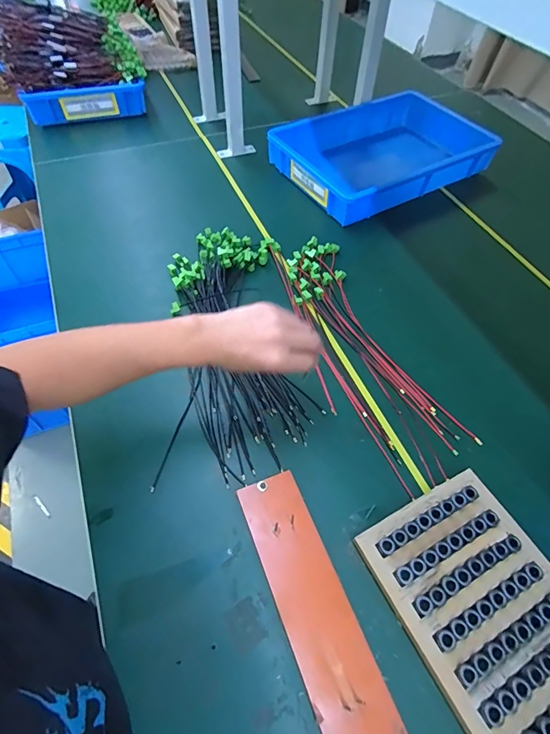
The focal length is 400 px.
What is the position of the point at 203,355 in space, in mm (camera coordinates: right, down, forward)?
(-78, -13, 434)

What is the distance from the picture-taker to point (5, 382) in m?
0.363

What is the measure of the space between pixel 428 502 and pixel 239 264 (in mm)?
471

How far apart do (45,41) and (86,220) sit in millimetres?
512

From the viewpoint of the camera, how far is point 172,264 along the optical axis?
2.236 ft

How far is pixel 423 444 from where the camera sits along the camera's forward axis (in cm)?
52.1

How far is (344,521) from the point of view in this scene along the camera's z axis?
0.470 metres

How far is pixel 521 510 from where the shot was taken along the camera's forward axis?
477 mm

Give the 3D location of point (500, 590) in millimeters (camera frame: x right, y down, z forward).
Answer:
(228, 227, 403)

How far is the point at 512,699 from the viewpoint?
0.355 metres

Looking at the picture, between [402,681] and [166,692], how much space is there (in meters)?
0.227

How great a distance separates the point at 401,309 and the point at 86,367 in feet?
1.604

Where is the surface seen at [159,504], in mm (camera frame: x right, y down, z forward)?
(-137, 164, 473)

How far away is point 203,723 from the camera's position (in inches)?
14.23

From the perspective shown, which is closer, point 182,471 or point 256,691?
point 256,691

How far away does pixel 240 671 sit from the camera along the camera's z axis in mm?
385

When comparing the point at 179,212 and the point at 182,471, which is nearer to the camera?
the point at 182,471

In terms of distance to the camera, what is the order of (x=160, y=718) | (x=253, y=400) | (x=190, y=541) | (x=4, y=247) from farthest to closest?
1. (x=4, y=247)
2. (x=253, y=400)
3. (x=190, y=541)
4. (x=160, y=718)

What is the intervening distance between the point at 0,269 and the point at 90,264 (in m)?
0.628

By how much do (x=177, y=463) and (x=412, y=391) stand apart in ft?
1.120

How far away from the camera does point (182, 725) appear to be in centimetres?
36.1

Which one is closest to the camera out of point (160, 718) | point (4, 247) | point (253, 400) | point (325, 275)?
point (160, 718)

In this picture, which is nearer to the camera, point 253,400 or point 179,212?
point 253,400
